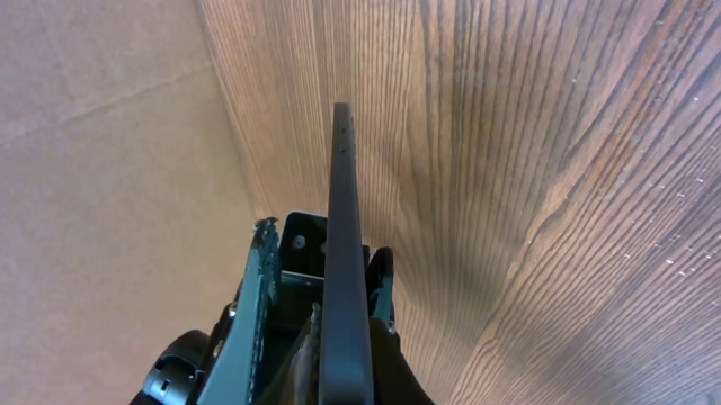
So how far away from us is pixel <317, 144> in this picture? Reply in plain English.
Pixel <317, 144> lies at roughly 38.9 centimeters from the camera.
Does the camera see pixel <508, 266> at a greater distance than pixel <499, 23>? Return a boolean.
True
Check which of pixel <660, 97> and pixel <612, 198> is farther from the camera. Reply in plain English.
Ranking pixel <660, 97> and pixel <612, 198> by depth, the farther comes out as pixel <612, 198>.
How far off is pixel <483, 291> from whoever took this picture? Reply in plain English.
The camera is separated from pixel <483, 291> by 36.7 centimeters.
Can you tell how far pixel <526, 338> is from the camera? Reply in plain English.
From the lens, pixel <526, 338> is about 36.8 centimeters away.
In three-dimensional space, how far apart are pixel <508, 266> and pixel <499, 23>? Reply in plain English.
Pixel <508, 266> and pixel <499, 23> sit about 20.4 centimeters from each other.
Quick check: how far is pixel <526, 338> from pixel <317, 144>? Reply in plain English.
The 3D distance between pixel <526, 338> and pixel <317, 144> comes to 29.3 centimeters.
